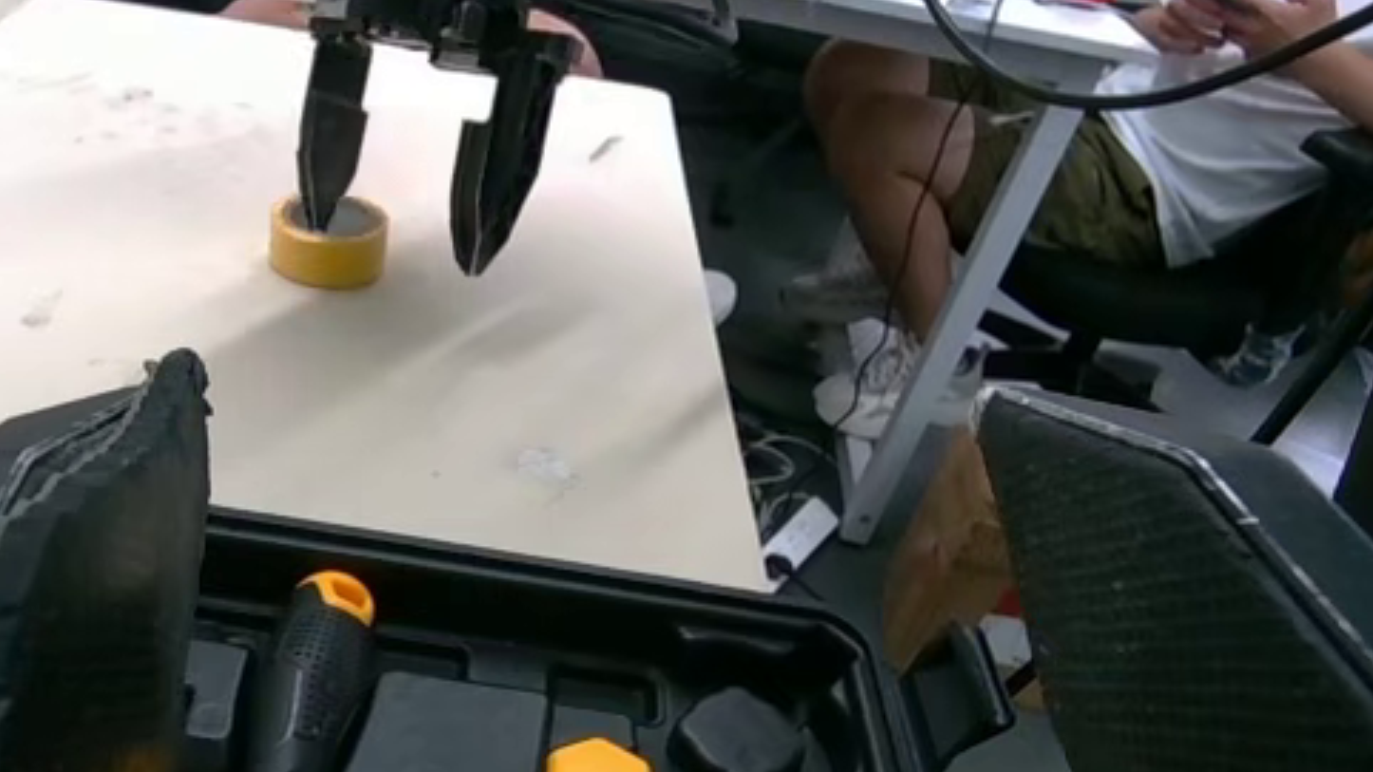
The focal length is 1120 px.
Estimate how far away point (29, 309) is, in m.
0.40
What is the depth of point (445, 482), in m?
0.35
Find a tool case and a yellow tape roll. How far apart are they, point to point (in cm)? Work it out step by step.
Tool case: pixel (793, 759), depth ≈ 24.6 cm
Yellow tape roll: pixel (343, 257), depth ≈ 43.1 cm
Difference across the image ≈ 19.9 cm
Depth difference = 43.1 − 24.6 = 18.5 cm
Total distance = √(difference across the image² + depth difference²) = √(19.9² + 18.5²) = 27.2 cm
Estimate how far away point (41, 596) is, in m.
0.06
